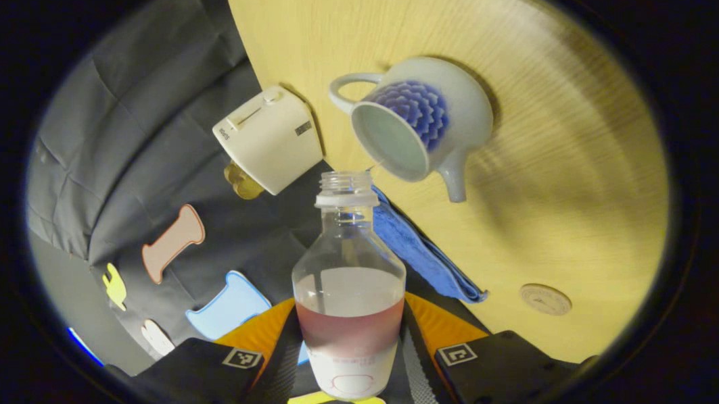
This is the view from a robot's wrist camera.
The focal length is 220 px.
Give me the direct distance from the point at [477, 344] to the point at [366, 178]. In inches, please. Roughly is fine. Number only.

4

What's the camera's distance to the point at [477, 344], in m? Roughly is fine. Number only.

0.06

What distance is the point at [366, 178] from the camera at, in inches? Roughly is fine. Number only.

4

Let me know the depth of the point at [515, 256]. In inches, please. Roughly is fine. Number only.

9

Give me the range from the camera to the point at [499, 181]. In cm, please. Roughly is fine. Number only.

17

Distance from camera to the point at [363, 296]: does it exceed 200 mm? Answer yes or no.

no

